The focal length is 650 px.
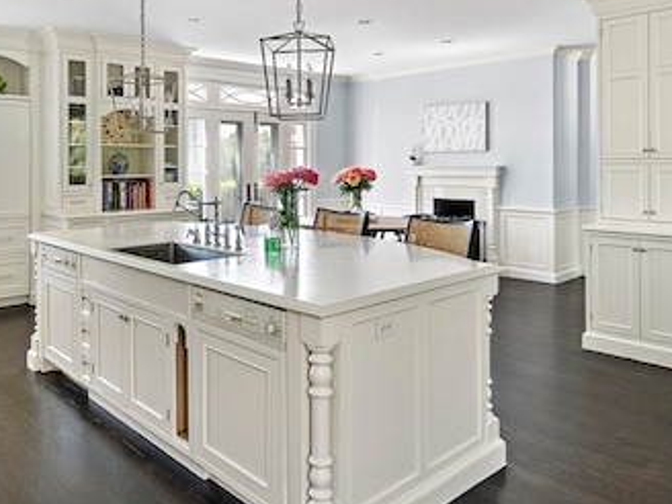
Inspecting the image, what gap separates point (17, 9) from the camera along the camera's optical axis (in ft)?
16.8

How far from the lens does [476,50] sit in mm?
7435

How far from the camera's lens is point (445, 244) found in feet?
11.7

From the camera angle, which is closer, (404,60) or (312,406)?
(312,406)

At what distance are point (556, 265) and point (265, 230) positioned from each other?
474cm

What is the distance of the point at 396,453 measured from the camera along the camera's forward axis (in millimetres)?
2409

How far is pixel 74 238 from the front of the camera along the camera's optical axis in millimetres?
3788

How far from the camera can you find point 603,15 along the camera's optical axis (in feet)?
16.5

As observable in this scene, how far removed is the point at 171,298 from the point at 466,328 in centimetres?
123

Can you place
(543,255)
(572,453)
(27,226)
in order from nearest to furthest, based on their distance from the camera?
(572,453) → (27,226) → (543,255)

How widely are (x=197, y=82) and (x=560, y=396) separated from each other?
5583 millimetres

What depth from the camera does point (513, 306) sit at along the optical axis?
6404mm

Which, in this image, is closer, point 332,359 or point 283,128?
point 332,359

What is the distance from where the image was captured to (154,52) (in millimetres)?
6640

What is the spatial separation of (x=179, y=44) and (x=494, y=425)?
209 inches

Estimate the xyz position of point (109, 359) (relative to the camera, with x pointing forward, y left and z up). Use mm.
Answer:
(3263, 1165, -551)

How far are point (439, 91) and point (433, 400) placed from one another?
659cm

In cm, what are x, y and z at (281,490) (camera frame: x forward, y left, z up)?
(225, 19, -82)

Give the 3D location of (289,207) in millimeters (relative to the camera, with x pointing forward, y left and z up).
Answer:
(3146, 230, 213)

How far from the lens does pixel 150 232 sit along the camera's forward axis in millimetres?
4040

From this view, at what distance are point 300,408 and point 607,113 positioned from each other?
12.7 feet

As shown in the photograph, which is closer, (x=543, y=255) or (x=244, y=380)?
(x=244, y=380)

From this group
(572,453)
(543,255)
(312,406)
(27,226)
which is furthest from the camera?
(543,255)
